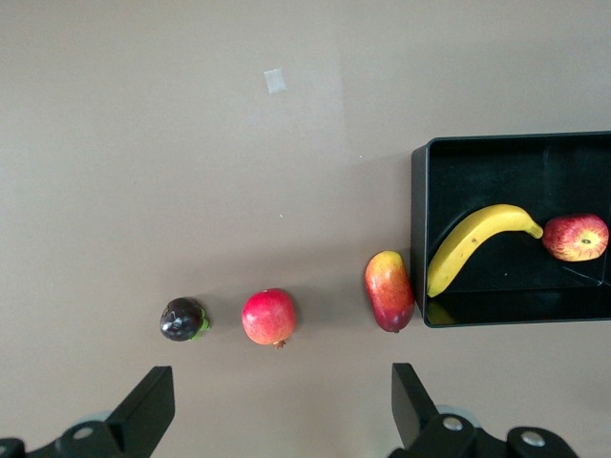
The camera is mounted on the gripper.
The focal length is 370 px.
Prompt: Depth to the banana, please. [inches] Digits only.
Response: 20.4

Prompt: Hey, how wide's the dark fruit seen at x=183, y=320? [inches] Digits only.
Response: 2.5

Prompt: depth of the small red apple seen at x=574, y=238
[inches] Digits only.
Response: 19.8

